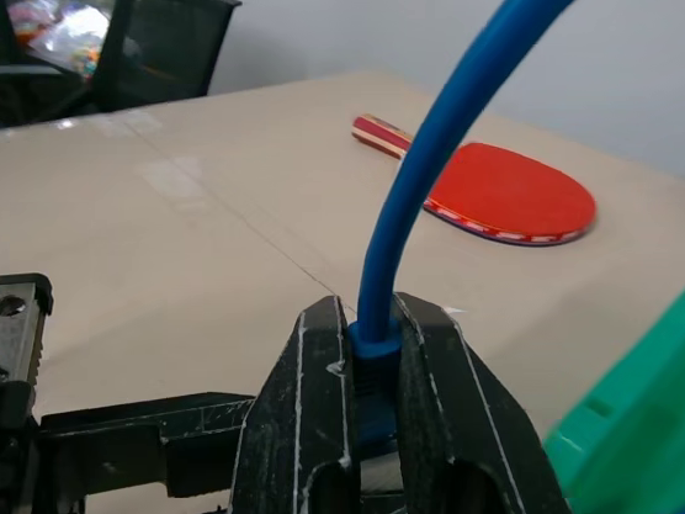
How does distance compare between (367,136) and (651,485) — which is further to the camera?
(367,136)

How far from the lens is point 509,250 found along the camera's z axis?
0.358 meters

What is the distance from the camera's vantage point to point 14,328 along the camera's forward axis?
0.383 feet

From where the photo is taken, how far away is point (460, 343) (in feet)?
0.249

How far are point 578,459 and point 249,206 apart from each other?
300mm

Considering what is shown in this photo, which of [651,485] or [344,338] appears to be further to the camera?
[651,485]

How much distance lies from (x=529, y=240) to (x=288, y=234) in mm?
177

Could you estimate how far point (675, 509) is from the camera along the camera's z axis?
19.3 centimetres

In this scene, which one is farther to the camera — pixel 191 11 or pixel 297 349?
pixel 191 11

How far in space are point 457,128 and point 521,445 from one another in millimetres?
41

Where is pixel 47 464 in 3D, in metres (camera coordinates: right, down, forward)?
(-0.063, 0.044, 0.099)

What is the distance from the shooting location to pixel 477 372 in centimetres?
7.1

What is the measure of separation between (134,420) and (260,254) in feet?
0.739

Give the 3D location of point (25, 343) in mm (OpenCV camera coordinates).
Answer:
(-78, 21, 114)

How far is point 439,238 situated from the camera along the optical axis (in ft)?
1.194

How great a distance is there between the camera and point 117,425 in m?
0.105

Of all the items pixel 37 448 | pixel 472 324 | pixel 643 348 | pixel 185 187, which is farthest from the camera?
pixel 185 187

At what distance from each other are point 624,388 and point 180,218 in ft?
0.982

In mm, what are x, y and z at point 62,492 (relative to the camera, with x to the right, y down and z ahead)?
(-62, 52, 103)

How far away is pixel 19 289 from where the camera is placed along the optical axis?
0.419ft

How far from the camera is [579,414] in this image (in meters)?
0.147

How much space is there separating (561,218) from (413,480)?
1.204 feet

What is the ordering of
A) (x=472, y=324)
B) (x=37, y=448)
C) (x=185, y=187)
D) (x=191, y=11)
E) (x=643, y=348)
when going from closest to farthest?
(x=37, y=448) < (x=643, y=348) < (x=472, y=324) < (x=185, y=187) < (x=191, y=11)
